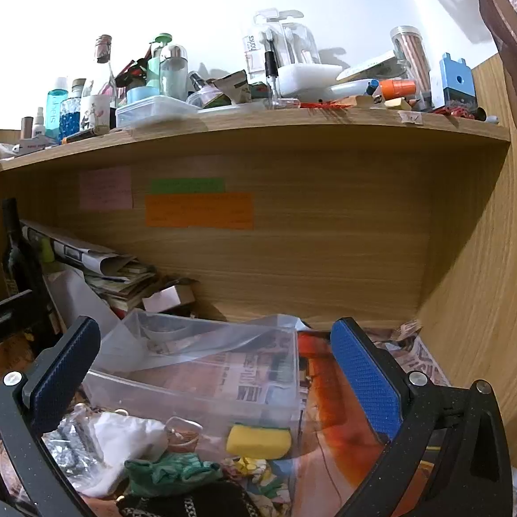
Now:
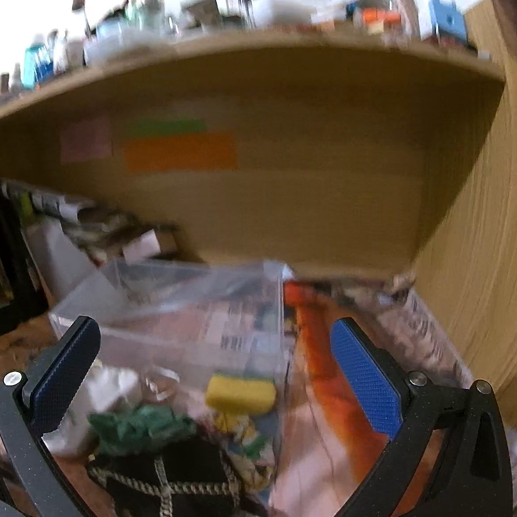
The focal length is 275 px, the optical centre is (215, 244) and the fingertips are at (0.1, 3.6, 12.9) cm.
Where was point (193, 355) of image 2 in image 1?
[213, 405]
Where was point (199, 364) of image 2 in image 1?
[218, 414]
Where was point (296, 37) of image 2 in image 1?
[320, 114]
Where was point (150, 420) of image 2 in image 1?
[182, 467]
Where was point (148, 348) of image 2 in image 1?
[170, 398]
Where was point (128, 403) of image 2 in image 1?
[156, 450]
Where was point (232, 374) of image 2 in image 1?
[250, 423]
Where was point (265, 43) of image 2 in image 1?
[290, 121]
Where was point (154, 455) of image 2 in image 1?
[183, 496]
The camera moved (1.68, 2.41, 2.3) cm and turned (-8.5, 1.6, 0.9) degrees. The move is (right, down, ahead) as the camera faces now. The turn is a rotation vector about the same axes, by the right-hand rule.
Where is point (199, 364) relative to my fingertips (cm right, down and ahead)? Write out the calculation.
In image 1: (218, 414)
Lens distortion: too large to triangulate
Depth by eye ≈ 24.5 cm
Right of the camera ≈ -1.5 cm
Down from the camera ≈ 11.5 cm
Offset = (right, down, depth) - fingertips = (-1.5, 11.5, 24.5) - (0.1, 3.6, 12.9) = (-1.6, 7.9, 11.6) cm
Would closing now pinch that exact spot? no
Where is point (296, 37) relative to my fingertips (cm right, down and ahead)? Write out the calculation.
In image 1: (320, 114)
Lens distortion: too large to triangulate
Depth by eye ≈ 15.9 cm
Right of the camera ≈ 6.2 cm
Down from the camera ≈ -16.0 cm
Offset = (right, down, depth) - fingertips = (6.2, -16.0, 15.9) - (0.1, 3.6, 12.9) = (6.1, -19.6, 3.0) cm
Would closing now pinch that exact spot? no
